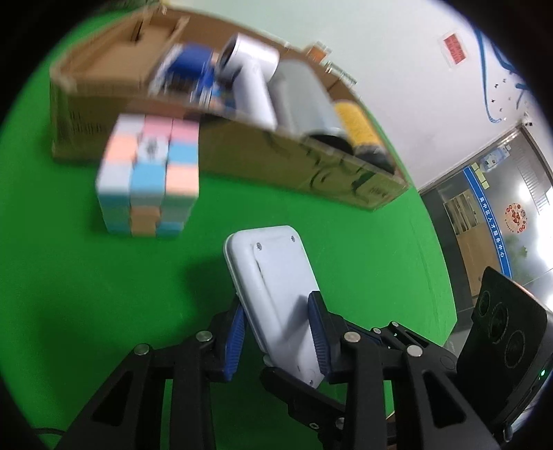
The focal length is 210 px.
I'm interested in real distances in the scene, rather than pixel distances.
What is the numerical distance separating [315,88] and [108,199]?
0.25 metres

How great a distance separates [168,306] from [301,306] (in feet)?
0.30

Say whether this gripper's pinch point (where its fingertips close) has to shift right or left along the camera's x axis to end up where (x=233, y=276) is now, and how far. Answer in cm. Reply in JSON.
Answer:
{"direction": "left", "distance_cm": 2.4}

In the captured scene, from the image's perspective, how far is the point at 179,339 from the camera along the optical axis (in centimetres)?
12.3

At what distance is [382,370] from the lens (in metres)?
0.06

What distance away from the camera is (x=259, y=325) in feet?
0.34

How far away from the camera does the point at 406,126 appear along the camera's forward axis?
1174mm

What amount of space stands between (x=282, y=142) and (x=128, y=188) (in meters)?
0.12

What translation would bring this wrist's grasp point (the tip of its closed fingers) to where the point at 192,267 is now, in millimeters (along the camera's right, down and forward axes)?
(-64, -13, 18)

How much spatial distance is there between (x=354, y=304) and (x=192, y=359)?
0.21 metres

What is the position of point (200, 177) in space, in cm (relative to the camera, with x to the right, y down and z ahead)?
(-7.1, -5.6, 18.2)

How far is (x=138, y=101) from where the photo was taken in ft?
0.31

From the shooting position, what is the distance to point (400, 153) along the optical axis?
4.808ft

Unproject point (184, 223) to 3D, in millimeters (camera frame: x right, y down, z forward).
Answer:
(-66, -11, 139)

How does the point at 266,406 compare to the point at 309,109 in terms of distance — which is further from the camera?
the point at 309,109

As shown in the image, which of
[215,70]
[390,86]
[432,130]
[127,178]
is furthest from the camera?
[432,130]

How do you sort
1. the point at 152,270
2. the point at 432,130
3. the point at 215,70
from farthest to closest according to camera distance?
the point at 432,130 > the point at 215,70 > the point at 152,270

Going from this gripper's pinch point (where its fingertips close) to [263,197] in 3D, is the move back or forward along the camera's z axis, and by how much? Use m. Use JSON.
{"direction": "forward", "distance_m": 0.084}

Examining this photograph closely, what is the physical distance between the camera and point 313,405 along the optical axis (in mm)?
73

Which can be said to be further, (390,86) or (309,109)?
(390,86)

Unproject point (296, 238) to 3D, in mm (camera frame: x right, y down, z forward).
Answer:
(12, 0, 143)

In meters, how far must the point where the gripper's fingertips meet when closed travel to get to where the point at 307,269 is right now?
0.03

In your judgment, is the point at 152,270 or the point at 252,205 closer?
the point at 152,270

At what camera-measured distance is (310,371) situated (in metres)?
0.11

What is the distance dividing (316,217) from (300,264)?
0.12 meters

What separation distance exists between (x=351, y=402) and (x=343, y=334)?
0.03m

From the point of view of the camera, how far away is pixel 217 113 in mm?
125
